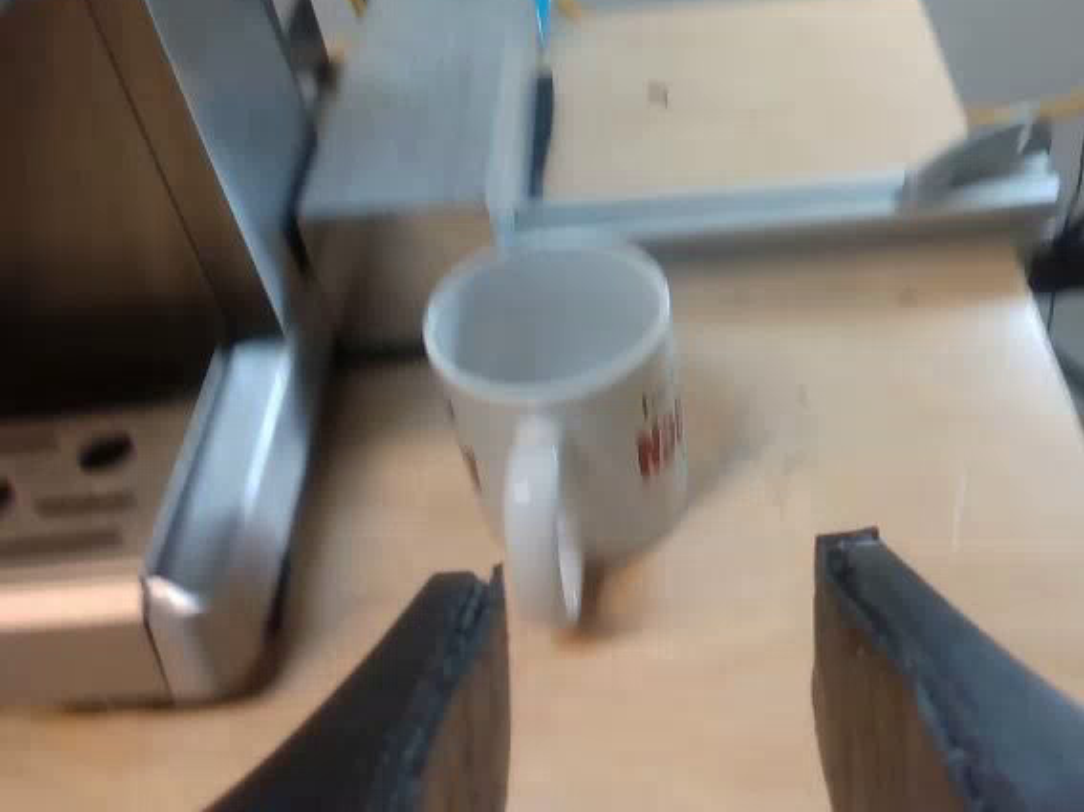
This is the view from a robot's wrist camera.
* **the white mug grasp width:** 7.3cm.
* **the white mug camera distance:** 42.6cm.
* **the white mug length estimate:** 11.5cm.
